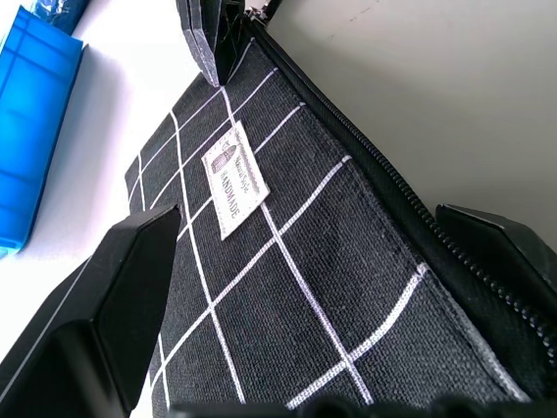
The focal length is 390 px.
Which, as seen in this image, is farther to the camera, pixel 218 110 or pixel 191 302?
pixel 218 110

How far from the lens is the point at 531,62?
0.106 metres

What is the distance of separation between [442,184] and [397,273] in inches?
1.32

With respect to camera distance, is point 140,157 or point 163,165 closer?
point 163,165

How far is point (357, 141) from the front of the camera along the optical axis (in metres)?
0.119

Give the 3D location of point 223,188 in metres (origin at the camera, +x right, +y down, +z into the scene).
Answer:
(-0.022, -0.008, 0.157)

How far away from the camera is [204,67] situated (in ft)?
0.643

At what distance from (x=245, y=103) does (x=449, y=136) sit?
89 mm

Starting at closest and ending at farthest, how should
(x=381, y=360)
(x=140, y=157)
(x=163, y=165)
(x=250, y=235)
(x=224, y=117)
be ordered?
1. (x=381, y=360)
2. (x=250, y=235)
3. (x=224, y=117)
4. (x=163, y=165)
5. (x=140, y=157)

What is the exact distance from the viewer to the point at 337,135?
12.3 cm

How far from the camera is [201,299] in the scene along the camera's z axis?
144mm

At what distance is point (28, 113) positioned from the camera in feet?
1.465

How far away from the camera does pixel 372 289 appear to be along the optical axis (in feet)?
0.322

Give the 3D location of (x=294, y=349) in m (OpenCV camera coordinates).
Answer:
(0.005, 0.039, 0.110)

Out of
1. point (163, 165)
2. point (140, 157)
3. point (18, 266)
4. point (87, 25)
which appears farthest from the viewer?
point (87, 25)

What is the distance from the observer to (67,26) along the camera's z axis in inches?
23.35

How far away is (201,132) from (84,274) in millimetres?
128

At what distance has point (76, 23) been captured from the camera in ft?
1.963

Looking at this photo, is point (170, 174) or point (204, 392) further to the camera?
point (170, 174)

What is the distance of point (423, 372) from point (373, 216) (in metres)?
0.039

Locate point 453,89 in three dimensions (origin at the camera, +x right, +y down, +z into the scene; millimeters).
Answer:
(54, -37, 119)

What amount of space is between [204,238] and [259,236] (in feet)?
0.103

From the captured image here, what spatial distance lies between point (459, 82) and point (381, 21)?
0.049 m
